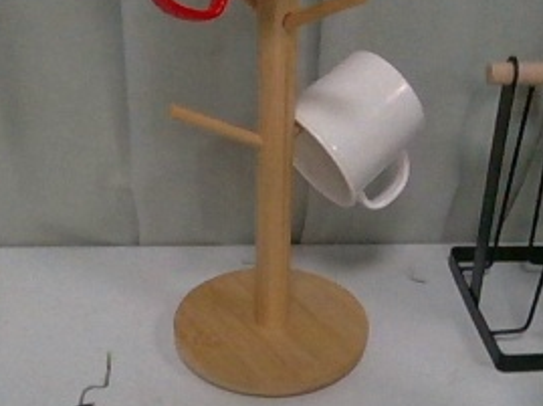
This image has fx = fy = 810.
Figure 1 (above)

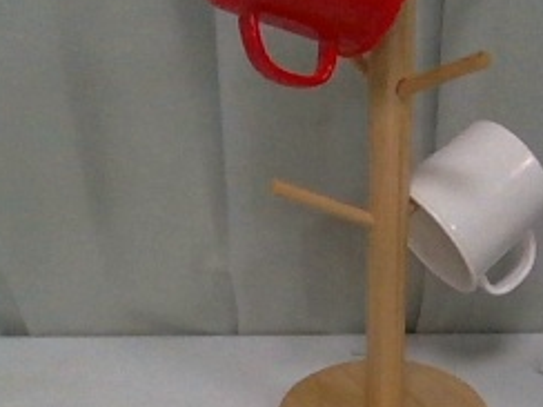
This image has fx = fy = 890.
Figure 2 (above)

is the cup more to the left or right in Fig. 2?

Right.

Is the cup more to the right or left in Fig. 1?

Right.

